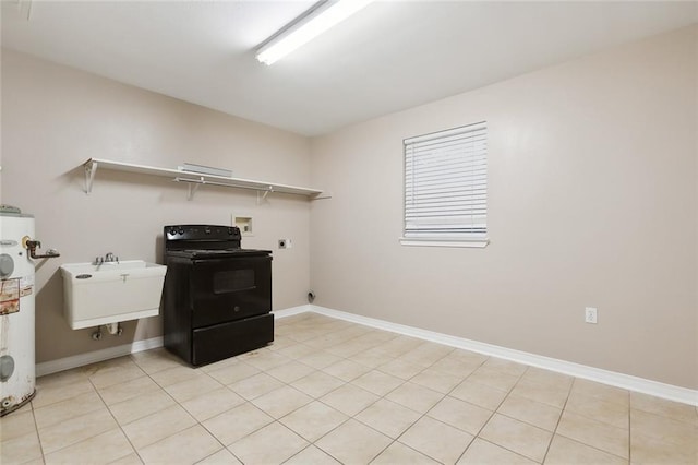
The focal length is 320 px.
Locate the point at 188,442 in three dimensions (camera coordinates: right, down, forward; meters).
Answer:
(-0.81, 1.06, 1.60)

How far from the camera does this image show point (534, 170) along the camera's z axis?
2.57 meters

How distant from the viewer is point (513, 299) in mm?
2686

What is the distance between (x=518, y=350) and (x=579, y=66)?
2262 mm

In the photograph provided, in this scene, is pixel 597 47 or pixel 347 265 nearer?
pixel 597 47

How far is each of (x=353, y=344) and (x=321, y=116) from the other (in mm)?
2462

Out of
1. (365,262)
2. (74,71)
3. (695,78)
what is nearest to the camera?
(695,78)

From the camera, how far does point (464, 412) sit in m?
1.89

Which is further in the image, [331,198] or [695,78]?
[331,198]

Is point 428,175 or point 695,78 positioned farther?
point 428,175

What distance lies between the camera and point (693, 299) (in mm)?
1996

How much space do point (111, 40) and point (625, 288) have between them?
3.93 m

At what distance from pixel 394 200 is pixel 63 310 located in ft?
9.99

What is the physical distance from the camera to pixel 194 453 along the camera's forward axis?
1.52 m

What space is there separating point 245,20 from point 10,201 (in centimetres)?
212

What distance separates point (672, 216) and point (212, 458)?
3.02m

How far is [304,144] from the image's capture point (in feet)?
14.2

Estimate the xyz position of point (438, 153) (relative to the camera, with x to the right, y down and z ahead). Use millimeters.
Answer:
(901, -792, 3186)

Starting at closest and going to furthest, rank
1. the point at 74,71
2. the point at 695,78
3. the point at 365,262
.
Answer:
the point at 695,78 < the point at 74,71 < the point at 365,262

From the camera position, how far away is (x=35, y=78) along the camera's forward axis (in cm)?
238

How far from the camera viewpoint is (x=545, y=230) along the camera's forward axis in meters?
2.52

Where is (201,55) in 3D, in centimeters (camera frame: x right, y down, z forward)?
(-108, -130, 233)

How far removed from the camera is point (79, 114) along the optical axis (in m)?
2.56
